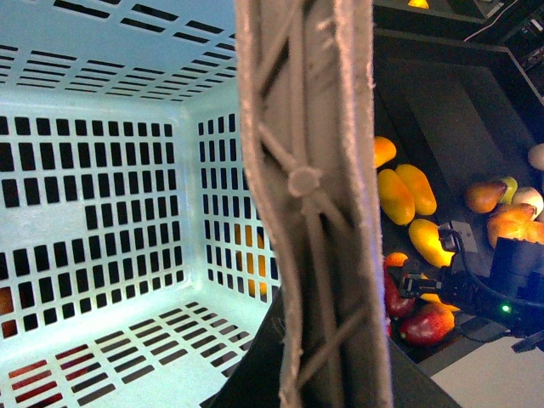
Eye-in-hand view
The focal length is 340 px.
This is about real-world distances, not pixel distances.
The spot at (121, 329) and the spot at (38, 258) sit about 9 cm from each other.
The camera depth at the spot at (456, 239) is 59 cm.
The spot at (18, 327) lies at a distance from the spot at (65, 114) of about 18 cm.
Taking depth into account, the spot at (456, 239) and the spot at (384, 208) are 13 cm apart.
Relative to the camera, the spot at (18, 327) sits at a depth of 27 cm.
